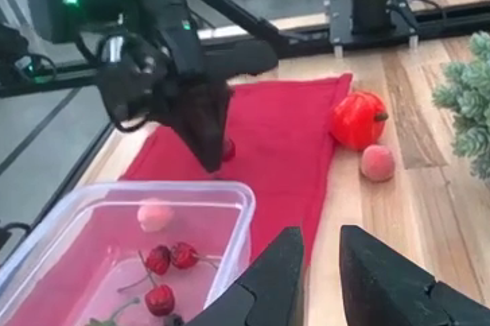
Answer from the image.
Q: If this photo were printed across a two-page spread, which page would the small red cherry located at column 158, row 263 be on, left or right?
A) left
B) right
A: A
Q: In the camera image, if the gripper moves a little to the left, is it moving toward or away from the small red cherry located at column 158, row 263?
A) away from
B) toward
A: B
